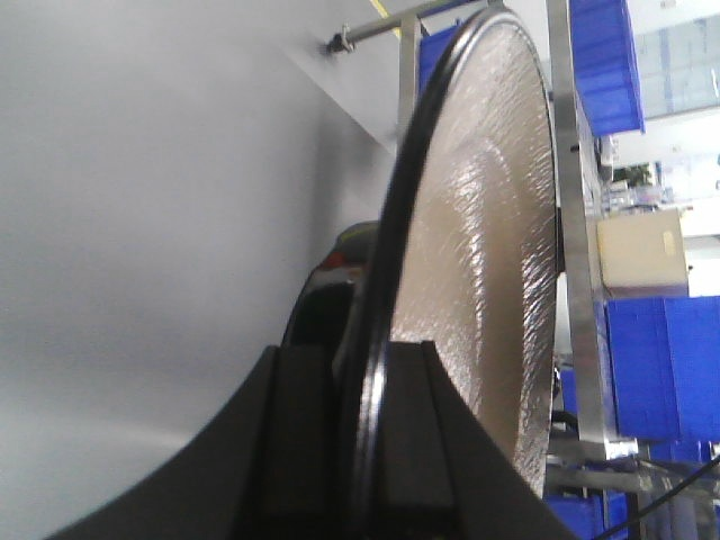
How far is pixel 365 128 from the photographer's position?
2338 mm

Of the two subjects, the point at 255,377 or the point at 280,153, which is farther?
the point at 280,153

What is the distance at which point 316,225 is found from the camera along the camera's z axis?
6.384 ft

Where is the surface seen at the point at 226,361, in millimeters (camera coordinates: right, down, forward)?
(-320, 295, 1472)

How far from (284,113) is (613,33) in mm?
1006

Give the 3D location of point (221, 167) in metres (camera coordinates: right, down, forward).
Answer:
(-0.353, -0.233, 1.545)

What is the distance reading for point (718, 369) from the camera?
152.7 centimetres

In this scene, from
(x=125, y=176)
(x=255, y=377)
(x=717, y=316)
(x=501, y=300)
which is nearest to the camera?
(x=255, y=377)

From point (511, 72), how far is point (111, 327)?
1161mm

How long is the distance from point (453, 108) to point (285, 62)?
185.1 cm

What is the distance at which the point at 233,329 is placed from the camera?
151.0 centimetres

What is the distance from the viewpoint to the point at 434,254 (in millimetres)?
193

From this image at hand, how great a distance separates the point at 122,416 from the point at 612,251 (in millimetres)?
1467

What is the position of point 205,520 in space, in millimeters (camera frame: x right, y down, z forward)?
(-17, 32, 66)

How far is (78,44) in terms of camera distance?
1.199 meters

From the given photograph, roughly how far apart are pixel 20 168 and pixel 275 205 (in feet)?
2.592

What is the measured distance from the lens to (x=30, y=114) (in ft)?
3.568

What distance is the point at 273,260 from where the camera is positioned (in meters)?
1.702

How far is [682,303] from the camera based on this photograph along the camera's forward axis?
1615mm

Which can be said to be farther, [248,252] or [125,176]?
[248,252]

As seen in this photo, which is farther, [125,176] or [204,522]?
[125,176]

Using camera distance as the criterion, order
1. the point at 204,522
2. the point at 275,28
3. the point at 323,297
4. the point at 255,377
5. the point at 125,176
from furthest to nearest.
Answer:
the point at 275,28 > the point at 125,176 > the point at 323,297 > the point at 255,377 > the point at 204,522

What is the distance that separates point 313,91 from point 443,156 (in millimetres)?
1943
